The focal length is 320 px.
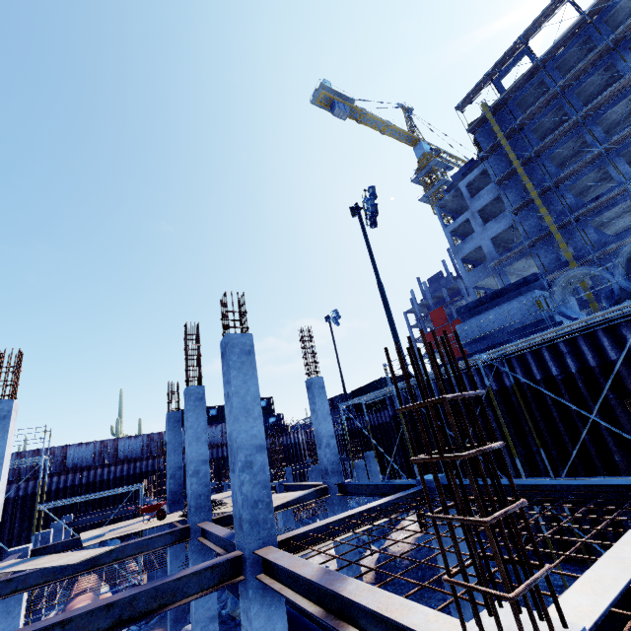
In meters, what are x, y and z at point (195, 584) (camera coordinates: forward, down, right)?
(5.22, 4.44, -1.98)

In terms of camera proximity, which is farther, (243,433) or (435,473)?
(243,433)

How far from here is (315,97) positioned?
49375mm

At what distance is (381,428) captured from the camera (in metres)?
27.4

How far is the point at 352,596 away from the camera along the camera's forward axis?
130 inches

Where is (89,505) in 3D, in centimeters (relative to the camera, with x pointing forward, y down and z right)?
(2645, 1591, -1897)

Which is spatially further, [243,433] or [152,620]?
[152,620]

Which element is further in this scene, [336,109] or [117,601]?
[336,109]

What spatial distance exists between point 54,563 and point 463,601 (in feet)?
32.6

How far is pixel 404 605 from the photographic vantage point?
9.70ft

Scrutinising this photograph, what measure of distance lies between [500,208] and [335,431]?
119 feet

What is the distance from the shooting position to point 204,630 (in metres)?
8.54

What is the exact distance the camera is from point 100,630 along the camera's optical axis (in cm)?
450

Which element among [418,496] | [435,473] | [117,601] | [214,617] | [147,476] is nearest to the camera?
[435,473]

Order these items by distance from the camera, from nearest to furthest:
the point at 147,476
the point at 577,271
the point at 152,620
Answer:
1. the point at 577,271
2. the point at 152,620
3. the point at 147,476

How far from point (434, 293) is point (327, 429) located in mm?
69243

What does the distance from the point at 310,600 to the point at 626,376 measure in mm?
9552

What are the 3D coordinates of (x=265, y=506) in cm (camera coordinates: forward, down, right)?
(597, 361, -94)

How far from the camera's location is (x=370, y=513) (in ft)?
23.8

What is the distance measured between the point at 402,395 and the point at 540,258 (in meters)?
26.4

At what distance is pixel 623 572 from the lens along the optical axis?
2789 mm

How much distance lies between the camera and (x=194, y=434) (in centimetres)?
1038

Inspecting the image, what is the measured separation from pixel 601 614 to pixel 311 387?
1141cm
